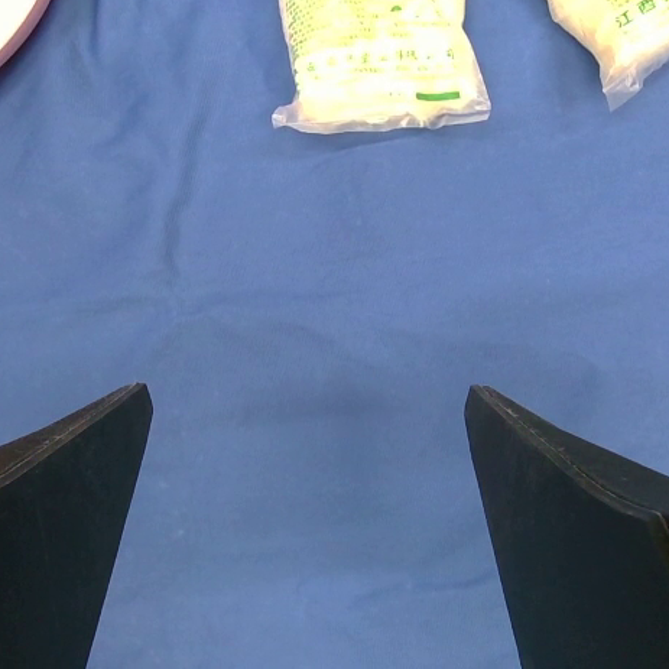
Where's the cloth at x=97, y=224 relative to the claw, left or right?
Left.
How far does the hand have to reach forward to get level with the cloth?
12.5 cm.
